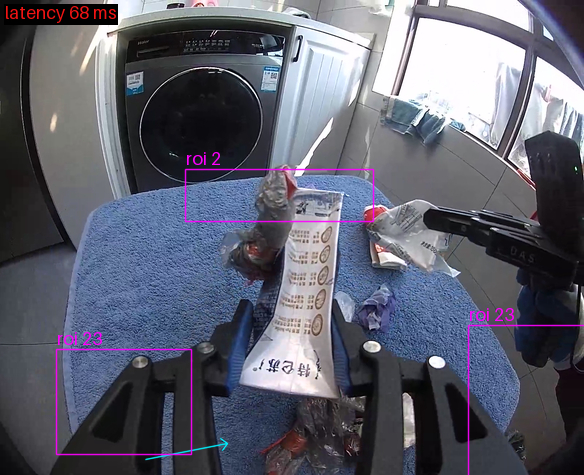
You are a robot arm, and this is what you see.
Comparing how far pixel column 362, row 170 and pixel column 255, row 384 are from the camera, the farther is pixel column 362, row 170.
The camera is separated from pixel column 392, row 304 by 9.3 inches.
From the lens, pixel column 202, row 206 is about 13.0 inches away.
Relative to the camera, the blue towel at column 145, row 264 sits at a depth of 9.5 inches.
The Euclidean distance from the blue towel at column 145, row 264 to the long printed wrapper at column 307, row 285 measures 9.0 inches.
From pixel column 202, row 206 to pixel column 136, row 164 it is 25.3 inches.
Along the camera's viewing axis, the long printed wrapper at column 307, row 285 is 4.4 inches out.
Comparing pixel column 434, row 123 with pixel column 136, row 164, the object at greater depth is pixel column 136, row 164.
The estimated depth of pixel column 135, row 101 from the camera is 20.3 inches.
